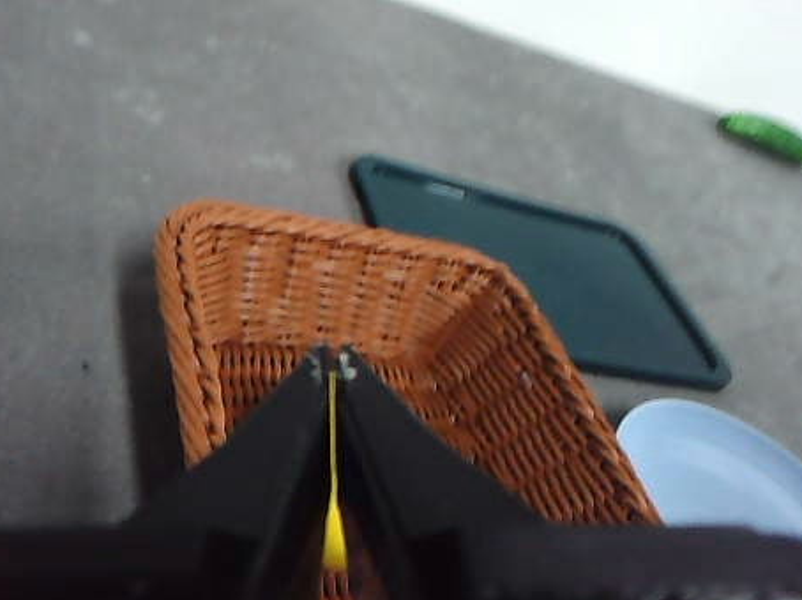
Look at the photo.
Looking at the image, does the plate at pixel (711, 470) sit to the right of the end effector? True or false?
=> True.
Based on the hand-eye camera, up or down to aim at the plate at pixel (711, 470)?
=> Down.
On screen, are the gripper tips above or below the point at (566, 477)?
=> Above.
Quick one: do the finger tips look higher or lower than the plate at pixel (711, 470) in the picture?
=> Higher.
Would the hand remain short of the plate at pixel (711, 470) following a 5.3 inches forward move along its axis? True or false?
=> True.
